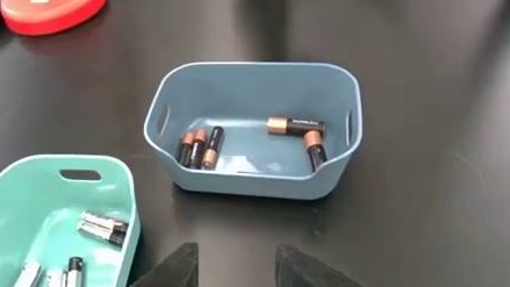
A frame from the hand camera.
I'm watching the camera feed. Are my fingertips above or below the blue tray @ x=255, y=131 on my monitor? below
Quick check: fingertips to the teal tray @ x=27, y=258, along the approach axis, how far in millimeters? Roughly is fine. 161 millimetres
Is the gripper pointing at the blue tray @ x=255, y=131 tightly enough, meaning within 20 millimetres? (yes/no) no
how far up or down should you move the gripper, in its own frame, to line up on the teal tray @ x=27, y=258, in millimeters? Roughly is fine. down: 88 millimetres
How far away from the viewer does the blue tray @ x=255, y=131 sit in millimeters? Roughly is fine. 344 millimetres
